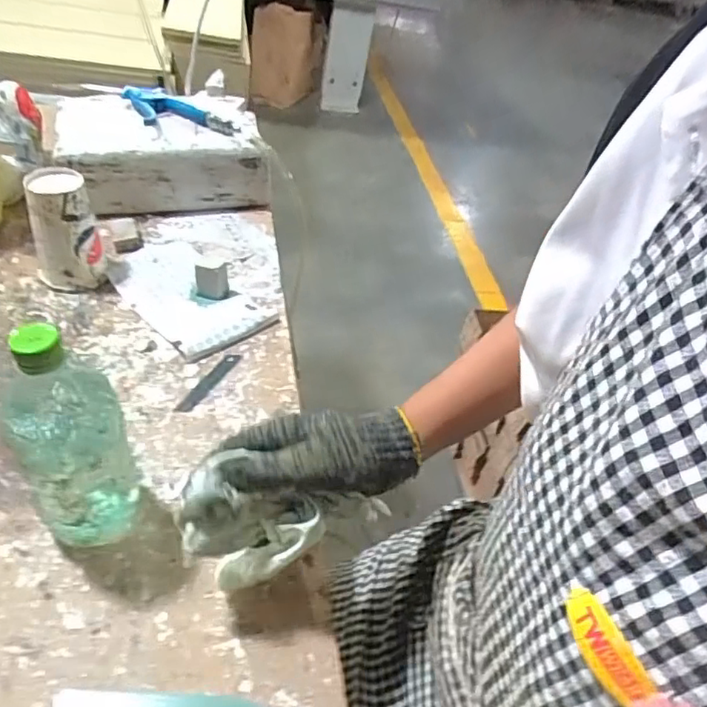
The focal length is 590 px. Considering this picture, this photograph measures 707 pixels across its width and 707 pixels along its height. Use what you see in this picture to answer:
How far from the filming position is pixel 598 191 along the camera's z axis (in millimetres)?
307

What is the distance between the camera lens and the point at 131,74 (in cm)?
167.2

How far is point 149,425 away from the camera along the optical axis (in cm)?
60.5

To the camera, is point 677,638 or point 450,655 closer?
point 677,638

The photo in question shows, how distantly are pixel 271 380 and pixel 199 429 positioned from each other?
10.0 cm

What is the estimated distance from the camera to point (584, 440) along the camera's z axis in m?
0.244

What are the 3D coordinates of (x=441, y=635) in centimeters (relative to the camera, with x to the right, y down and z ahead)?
(6.3, 20.4, 43.0)

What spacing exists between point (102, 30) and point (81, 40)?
0.246 feet

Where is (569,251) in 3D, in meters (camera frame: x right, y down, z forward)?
(0.121, -0.057, 0.334)

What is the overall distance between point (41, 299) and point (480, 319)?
3.171 ft

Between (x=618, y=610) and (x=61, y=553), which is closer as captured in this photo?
(x=618, y=610)

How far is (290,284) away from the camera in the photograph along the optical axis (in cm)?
225.6

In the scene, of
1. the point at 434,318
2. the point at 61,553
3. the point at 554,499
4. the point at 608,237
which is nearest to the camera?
the point at 554,499

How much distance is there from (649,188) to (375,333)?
1911 millimetres

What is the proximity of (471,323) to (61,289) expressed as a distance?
0.941 m

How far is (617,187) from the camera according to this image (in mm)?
296

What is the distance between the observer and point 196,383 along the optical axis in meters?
0.650

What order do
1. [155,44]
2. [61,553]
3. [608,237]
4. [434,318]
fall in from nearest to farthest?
[608,237] → [61,553] → [155,44] → [434,318]

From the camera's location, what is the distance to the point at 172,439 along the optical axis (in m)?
0.591

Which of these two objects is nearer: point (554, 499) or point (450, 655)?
point (554, 499)

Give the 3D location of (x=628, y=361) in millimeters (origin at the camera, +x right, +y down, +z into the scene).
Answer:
(108, 3, 233)

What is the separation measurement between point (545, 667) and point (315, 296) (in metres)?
2.065

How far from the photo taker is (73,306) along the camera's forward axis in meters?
0.732
